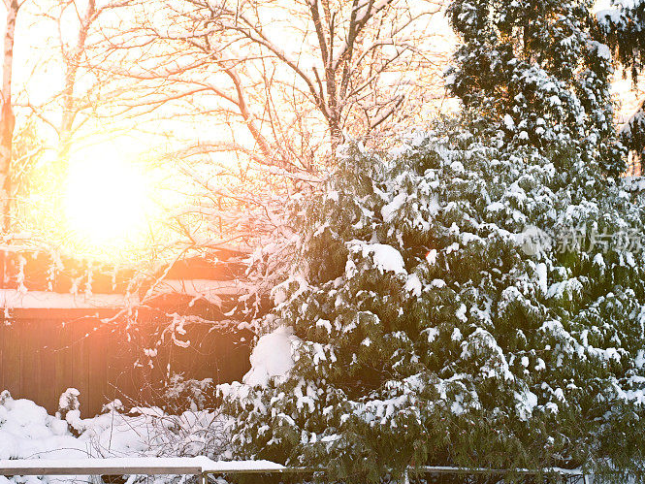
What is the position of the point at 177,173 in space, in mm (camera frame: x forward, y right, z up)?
(10857, -1975, 936)

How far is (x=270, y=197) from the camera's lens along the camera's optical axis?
9.28 meters

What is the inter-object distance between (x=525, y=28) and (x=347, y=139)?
2.52 metres

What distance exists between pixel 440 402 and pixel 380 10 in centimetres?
668

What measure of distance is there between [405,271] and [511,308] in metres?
0.92

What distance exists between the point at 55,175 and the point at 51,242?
5153 millimetres

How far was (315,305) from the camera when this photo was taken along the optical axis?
6800mm

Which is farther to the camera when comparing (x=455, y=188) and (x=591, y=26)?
(x=591, y=26)

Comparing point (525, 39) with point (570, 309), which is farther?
point (525, 39)

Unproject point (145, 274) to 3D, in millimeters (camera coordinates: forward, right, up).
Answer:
(9433, -2079, -377)

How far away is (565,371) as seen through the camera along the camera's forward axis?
6507mm

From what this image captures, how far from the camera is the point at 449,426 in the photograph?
6.11 metres

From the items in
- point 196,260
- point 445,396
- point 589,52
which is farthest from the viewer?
point 196,260

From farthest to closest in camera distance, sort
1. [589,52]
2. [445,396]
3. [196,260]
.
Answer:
[196,260], [589,52], [445,396]

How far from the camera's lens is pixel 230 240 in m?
9.67

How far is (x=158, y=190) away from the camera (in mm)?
10629

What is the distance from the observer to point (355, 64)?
1094cm

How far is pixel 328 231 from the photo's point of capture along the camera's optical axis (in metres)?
6.87

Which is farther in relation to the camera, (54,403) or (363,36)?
(363,36)

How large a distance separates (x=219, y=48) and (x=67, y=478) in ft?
18.7

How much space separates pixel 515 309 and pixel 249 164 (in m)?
4.58

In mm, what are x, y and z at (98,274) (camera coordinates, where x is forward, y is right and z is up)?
(9601, -2681, -395)

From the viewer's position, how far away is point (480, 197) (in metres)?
6.86
